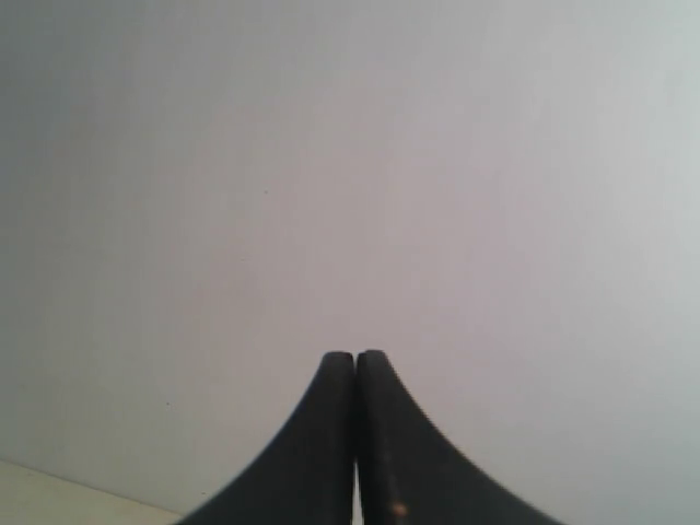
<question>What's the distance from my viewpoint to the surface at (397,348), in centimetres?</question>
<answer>80</answer>
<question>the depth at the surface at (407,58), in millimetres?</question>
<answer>731</answer>
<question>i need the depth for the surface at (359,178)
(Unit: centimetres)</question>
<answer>76</answer>
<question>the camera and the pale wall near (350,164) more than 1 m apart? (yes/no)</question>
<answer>no</answer>
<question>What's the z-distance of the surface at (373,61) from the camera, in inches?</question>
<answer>29</answer>
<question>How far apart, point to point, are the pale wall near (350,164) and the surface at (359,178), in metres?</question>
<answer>0.02</answer>
